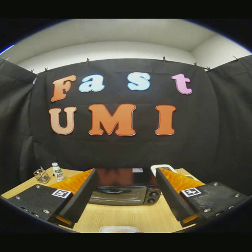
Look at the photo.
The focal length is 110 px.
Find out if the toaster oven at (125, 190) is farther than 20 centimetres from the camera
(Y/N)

Y

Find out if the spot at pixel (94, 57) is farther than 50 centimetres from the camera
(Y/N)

Y

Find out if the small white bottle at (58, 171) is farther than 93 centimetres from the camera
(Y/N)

N

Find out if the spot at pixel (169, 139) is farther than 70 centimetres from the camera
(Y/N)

Y

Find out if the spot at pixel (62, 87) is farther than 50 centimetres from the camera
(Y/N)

Y

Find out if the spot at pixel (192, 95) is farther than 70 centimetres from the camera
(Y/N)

Y

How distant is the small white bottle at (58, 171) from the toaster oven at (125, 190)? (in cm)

45 centimetres

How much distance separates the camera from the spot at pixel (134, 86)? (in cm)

94 centimetres

